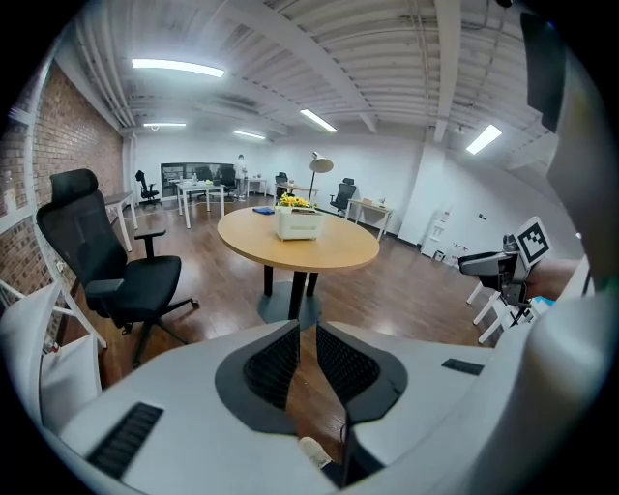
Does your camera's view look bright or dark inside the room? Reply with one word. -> Bright
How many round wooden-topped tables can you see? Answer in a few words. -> Just one round table
How far from the camera would you say the box at x=298, y=223 is, in metres? -> 0.60m
Estimate the camera's range to the point at x=394, y=219. I need it in metres. -> 3.39m
What's the as-the-crow-flies distance from the box at x=298, y=223 to the point at x=394, y=219, in metres? -> 3.60m
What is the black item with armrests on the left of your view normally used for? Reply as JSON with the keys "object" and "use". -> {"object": "office chair", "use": "sitting on, usually at a desk"}
How far does the camera sit from the point at x=345, y=113, in metres? -> 2.88m
